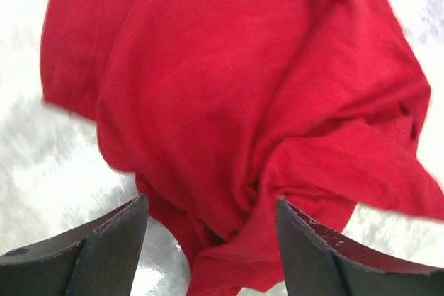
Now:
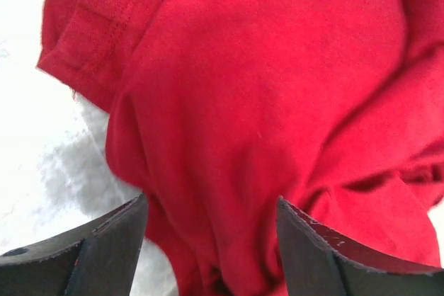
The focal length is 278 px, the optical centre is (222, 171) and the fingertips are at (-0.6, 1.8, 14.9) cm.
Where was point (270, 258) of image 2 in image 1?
[239, 197]
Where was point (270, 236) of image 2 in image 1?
[234, 179]
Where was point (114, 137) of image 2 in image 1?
[102, 137]
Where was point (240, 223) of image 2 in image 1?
[209, 178]
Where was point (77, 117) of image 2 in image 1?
[76, 131]
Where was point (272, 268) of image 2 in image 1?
[243, 205]
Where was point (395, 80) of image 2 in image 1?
[311, 37]
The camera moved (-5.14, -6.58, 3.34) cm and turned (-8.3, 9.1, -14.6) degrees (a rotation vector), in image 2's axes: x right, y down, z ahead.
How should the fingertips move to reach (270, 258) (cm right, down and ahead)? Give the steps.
Match in image 1: (239, 197)
Lens distortion: small
Corrected for the turn = (239, 197) rotated by (8.3, -9.1, 14.6) degrees = (193, 155)
Shift in y = 155 - 258 = -103 px
Pixels from centre = 155 - 171 = -16 px
Depth = (focal length * move down - pixels from centre * move ahead) / shift = (278 * (-6.58) - (-16) * 3.34) / (-103) = (-1829.24 - (-53.44)) / (-103) = -1775.8 / (-103) = 17.2 cm
Right of the camera = (x - centre x) * depth / focal length = (270 - 222) * 17.2 / 278 = 3.0 cm
Down from the camera = (y - centre y) * depth / focal length = (258 - 171) * 17.2 / 278 = 5.4 cm
Offset = (right, down, depth) - fingertips = (3.0, 5.4, 17.2) - (-0.6, 1.8, 14.9) = (3.6, 3.6, 2.3) cm
Between the fingers? no
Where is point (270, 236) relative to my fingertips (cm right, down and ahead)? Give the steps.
Match in image 1: (234, 179)
Lens distortion: small
Corrected for the turn = (234, 179) rotated by (8.3, -9.1, 14.6) degrees = (193, 136)
Shift in y = 136 - 236 = -100 px
Pixels from centre = 136 - 171 = -35 px
Depth = (focal length * move down - pixels from centre * move ahead) / shift = (278 * (-6.58) - (-35) * 3.34) / (-100) = (-1829.24 - (-116.9)) / (-100) = -1712.34 / (-100) = 17.1 cm
Right of the camera = (x - centre x) * depth / focal length = (270 - 222) * 17.1 / 278 = 3.0 cm
Down from the camera = (y - centre y) * depth / focal length = (236 - 171) * 17.1 / 278 = 4.0 cm
Offset = (right, down, depth) - fingertips = (3.0, 4.0, 17.1) - (-0.6, 1.8, 14.9) = (3.6, 2.2, 2.2) cm
Between the fingers? no
